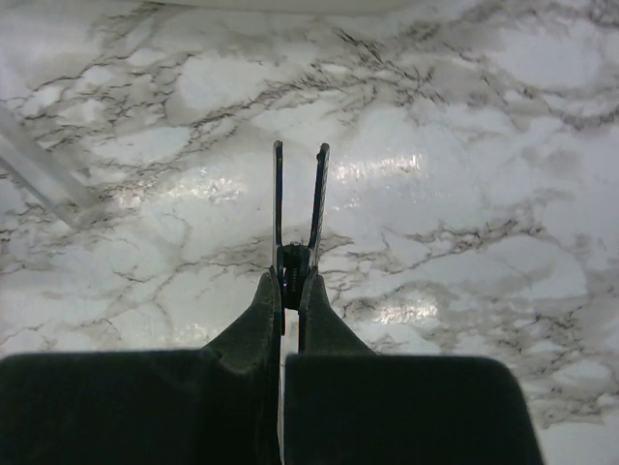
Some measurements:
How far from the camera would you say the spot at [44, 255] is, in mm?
291 mm.

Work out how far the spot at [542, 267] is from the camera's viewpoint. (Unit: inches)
11.2 in.

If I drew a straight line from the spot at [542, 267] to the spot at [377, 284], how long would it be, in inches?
4.9 in.

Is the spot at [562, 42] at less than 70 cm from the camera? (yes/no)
Yes.

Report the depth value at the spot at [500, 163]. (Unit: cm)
28.0 cm.

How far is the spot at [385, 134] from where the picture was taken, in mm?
280 mm.

